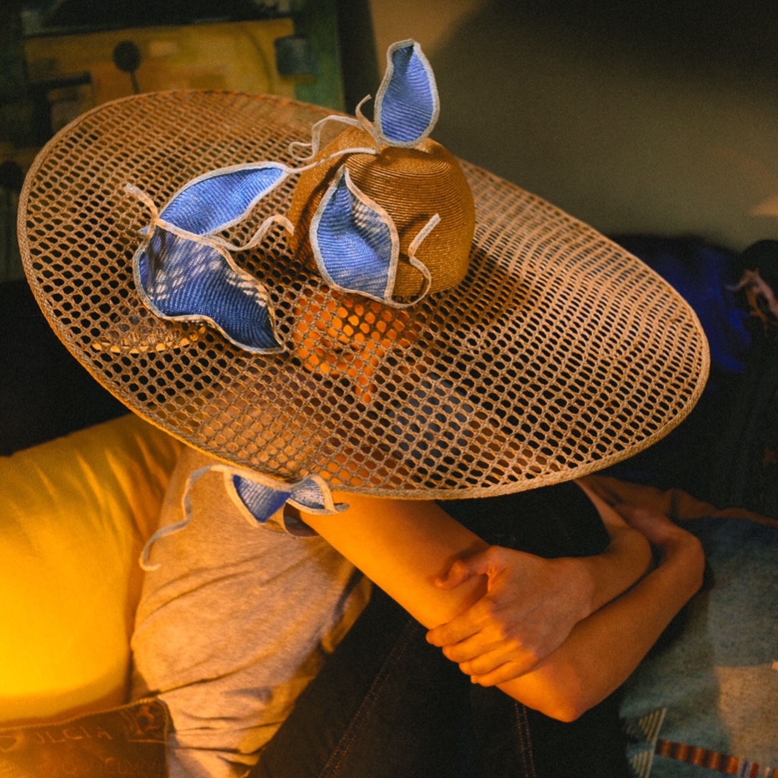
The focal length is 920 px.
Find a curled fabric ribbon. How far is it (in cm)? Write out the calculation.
Position in the image: (251, 500)
Edge pixels: (149, 539), (327, 486)
Apparent span = sqrt((327 - 149)^2 + (539 - 486)^2) = 186 px
Real span ≈ 18.0 cm
Distance from the camera = focal length * real span / apparent span = 920 * 18.0 / 186 = 89.0 cm
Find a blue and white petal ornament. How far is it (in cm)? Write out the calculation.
Position in the image: (360, 244)
Edge pixels: (324, 194), (407, 306)
Apparent span = sqrt((407 - 324)^2 + (306 - 194)^2) = 139 px
Real span ≈ 13.9 cm
Distance from the camera = focal length * real span / apparent span = 920 * 13.9 / 139 = 92.0 cm
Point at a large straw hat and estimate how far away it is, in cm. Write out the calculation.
Position in the image: (360, 358)
Edge pixels: (19, 222), (686, 414)
Apparent span = sqrt((686 - 19)^2 + (414 - 222)^2) = 694 px
Real span ≈ 74.2 cm
Distance from the camera = focal length * real span / apparent span = 920 * 74.2 / 694 = 98.4 cm
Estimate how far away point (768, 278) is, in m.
1.401
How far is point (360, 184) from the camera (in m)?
0.917
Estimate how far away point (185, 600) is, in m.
1.257
